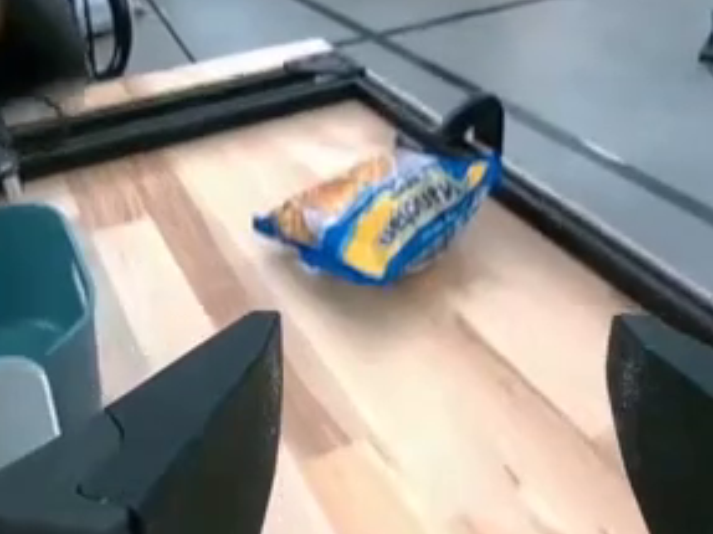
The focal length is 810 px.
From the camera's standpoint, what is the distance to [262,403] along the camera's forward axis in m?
0.092

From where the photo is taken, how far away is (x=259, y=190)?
0.630 meters

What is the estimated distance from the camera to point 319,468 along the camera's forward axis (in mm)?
397

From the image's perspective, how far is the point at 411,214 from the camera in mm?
496

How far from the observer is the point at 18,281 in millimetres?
486

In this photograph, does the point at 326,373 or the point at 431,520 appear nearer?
the point at 431,520

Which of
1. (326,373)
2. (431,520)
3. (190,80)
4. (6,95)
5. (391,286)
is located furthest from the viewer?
(190,80)

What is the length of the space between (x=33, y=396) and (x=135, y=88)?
0.503 meters

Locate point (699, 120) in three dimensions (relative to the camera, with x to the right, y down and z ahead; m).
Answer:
(1.284, -0.549, 2.937)

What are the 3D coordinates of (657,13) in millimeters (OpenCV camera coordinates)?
(1512, -1273, 3910)

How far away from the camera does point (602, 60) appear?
345.5 cm

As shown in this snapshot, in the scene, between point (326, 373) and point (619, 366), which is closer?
point (619, 366)

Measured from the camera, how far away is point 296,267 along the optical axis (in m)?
0.540

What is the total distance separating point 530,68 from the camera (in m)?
3.402

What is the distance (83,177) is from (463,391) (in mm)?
382

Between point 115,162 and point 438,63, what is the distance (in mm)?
2986

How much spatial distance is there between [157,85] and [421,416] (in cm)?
52.0

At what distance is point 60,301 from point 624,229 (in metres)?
2.125

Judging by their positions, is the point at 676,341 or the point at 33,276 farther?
the point at 33,276

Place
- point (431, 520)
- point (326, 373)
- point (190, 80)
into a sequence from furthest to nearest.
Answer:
point (190, 80) > point (326, 373) > point (431, 520)

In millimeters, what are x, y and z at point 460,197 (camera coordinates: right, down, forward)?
(68, -45, 515)

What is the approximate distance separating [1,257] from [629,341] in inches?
17.79

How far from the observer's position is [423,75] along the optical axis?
336.0 centimetres
